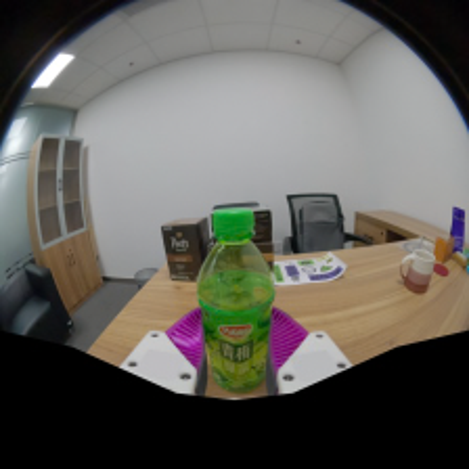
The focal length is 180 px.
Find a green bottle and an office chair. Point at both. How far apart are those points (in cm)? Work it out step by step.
Green bottle: pixel (237, 294), depth ≈ 9.6 cm
Office chair: pixel (317, 218), depth ≈ 108.9 cm
Offset across the image ≈ 53.6 cm
Depth offset = 108.9 - 9.6 = 99.3 cm
Straight-line distance = √(offset across the image² + depth offset²) = √(53.6² + 99.3²) = 112.8 cm
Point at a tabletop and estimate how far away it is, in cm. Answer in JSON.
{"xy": [356, 294], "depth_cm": 30.2}
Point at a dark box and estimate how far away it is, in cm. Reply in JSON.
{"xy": [183, 250], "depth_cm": 43.2}
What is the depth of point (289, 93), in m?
1.277
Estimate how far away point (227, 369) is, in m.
0.114
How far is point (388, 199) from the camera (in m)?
1.186
